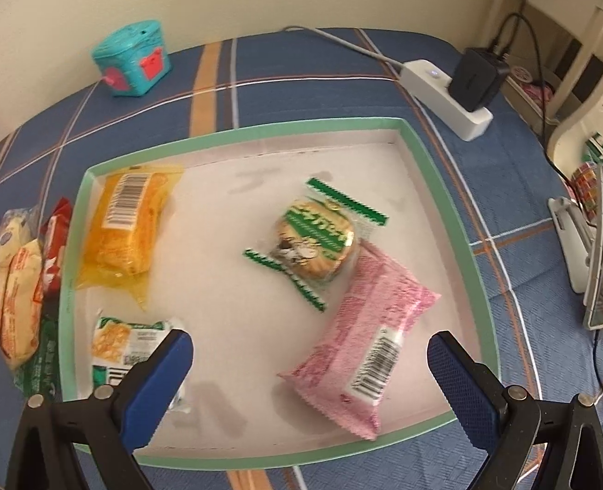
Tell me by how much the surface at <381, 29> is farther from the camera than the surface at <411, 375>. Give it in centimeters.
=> 20.5 cm, approximately.
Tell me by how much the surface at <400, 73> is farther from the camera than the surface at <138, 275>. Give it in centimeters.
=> 13.8 cm, approximately.
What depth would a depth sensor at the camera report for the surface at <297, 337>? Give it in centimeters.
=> Maybe 17.6 cm.
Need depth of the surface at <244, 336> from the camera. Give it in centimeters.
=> Depth: 17.5 cm.
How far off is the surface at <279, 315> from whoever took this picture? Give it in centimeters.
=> 18.1 cm.
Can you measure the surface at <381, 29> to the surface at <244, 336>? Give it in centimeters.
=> About 50.3 cm apart.
